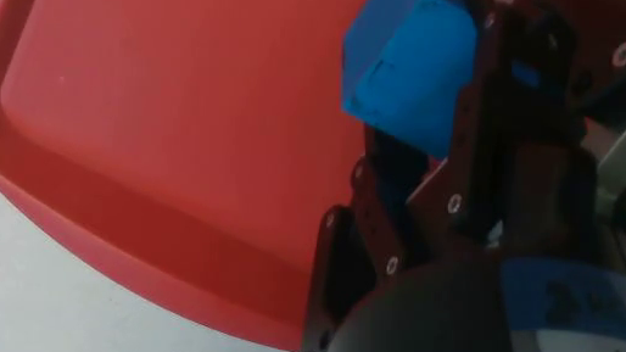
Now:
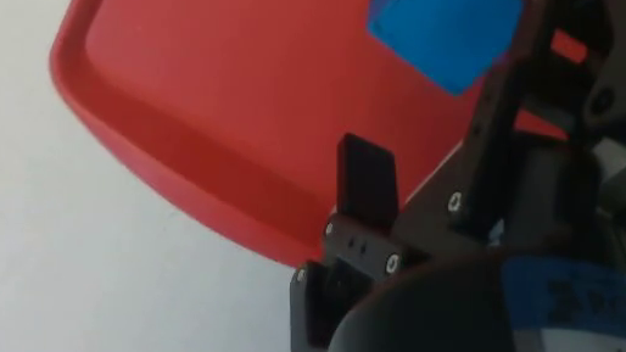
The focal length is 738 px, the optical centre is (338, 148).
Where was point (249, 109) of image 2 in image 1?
[201, 166]
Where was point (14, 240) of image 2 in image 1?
out of view
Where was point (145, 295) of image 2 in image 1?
out of view
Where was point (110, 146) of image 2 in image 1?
[35, 218]
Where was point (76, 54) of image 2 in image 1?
out of view
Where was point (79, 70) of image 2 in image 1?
out of view
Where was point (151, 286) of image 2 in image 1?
out of view
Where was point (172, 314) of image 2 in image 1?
out of view
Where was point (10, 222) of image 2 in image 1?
out of view
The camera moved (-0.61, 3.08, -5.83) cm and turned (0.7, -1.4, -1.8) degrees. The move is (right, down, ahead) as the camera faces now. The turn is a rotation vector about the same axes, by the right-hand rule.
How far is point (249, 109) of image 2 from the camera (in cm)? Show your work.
In image 1: (201, 166)
Lens distortion: small
Without the rotation = (201, 166) rotated by (-0.7, 1.4, 1.8) degrees = (219, 171)
Shift in y = 171 − 109 = 62 px
Pixels from centre = 171 − 148 = 23 px
Depth = (focal length × move down − pixels from centre × move ahead) ÷ shift = (738 × 3.08 − 23 × (-5.83)) ÷ 62 = (2273.04 − (-134.09)) ÷ 62 = 2407.13 ÷ 62 = 38.8 cm
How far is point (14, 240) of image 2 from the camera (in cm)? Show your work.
In image 1: out of view, so can't triangulate
Depth by eye ≈ 46.6 cm
